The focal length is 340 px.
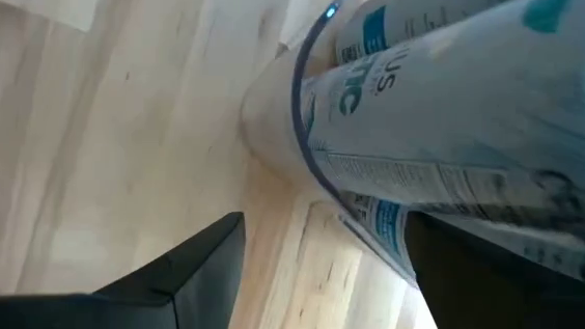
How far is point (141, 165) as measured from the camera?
167mm

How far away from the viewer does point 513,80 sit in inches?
2.48

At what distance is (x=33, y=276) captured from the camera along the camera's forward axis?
15.3 cm

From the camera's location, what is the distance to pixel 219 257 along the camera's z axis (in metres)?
0.079

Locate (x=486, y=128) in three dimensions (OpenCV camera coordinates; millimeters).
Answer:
(40, -7, 68)

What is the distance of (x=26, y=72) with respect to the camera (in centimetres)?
14.7

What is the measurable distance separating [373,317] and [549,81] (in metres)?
0.205

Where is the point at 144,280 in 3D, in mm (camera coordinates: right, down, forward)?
(-27, 22, 62)

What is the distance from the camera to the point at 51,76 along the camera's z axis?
15.1cm

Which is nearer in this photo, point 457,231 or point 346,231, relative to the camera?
point 457,231

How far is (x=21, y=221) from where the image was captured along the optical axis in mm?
150

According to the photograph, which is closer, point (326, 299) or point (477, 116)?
point (477, 116)

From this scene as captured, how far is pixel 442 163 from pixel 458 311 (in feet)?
0.113

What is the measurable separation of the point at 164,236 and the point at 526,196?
0.517 ft

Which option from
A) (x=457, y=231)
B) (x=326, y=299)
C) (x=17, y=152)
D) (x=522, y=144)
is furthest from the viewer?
(x=326, y=299)

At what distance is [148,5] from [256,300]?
0.543 feet

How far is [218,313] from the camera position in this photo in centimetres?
8.0

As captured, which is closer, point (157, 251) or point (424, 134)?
point (424, 134)

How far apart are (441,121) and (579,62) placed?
2.7 cm

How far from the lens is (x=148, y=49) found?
164mm

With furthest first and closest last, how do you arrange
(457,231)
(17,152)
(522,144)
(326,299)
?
(326,299), (17,152), (457,231), (522,144)

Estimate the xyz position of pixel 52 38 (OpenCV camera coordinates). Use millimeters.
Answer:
(-106, -56, 150)

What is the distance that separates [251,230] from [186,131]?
0.065 metres
